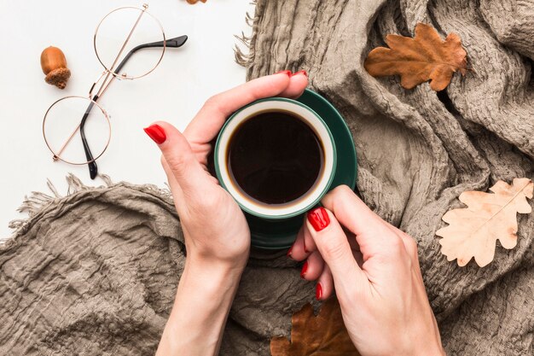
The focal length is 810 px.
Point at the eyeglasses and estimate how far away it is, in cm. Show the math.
Location: (113, 57)
Endpoints: (58, 160), (147, 4)
Apparent size = sqrt((147 - 58)**2 + (160 - 4)**2) = 180 px
Physical size ~ 14.8 cm
Depth = focal length * physical size / apparent size = 810 * 14.8 / 180 = 66.6 cm
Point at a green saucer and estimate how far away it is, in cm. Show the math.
Location: (340, 178)
Endpoints: (269, 248), (342, 118)
Apparent size = sqrt((342 - 269)**2 + (248 - 118)**2) = 149 px
Physical size ~ 11.4 cm
Depth = focal length * physical size / apparent size = 810 * 11.4 / 149 = 62.0 cm
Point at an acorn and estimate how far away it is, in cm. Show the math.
Location: (55, 67)
Endpoints: (49, 47), (61, 88)
Apparent size = sqrt((61 - 49)**2 + (88 - 47)**2) = 43 px
Physical size ~ 3.5 cm
Depth = focal length * physical size / apparent size = 810 * 3.5 / 43 = 65.9 cm
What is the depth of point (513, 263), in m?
0.62
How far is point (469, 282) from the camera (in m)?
0.62
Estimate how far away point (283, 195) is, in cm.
60.8
